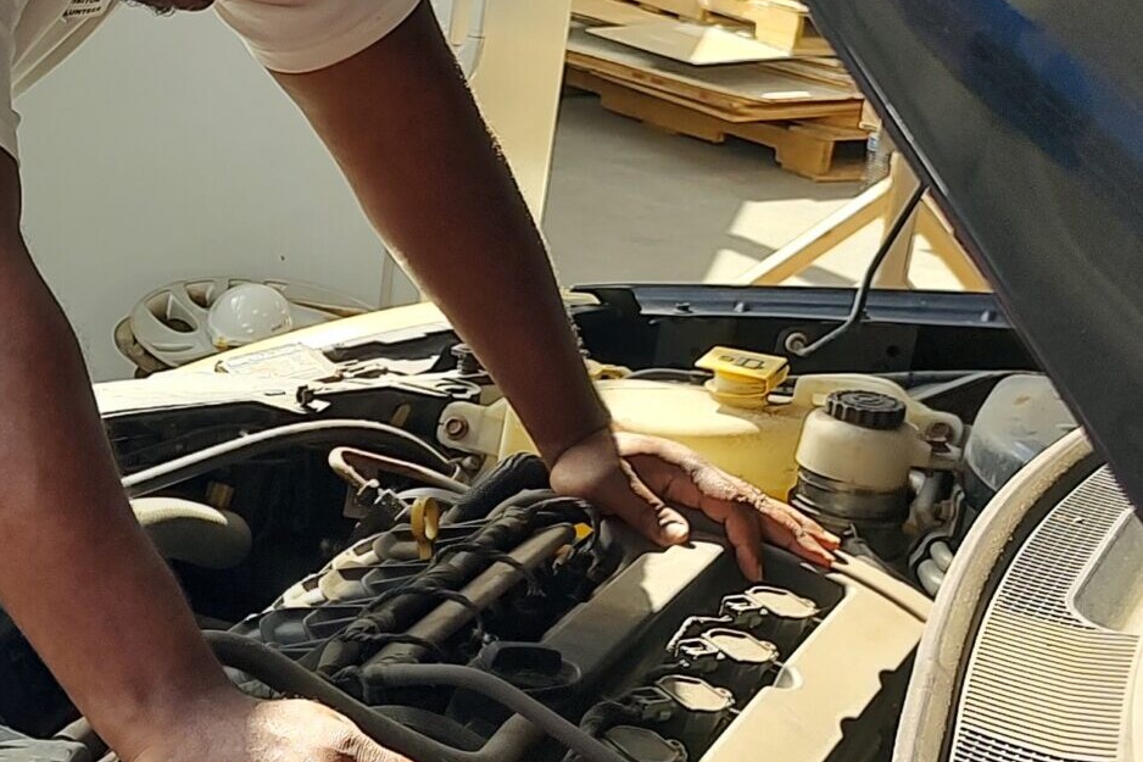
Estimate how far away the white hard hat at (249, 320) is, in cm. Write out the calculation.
Edges: (205, 328), (289, 301)
Actual size ≈ 18.9 cm
Size in pixels = √((289 - 205)² + (328 - 301)²) = 88 px
Focal length ≈ 1920 px
Depth = focal length · actual size / size in pixels = 1920 · 18.9 / 88 = 412.4 cm
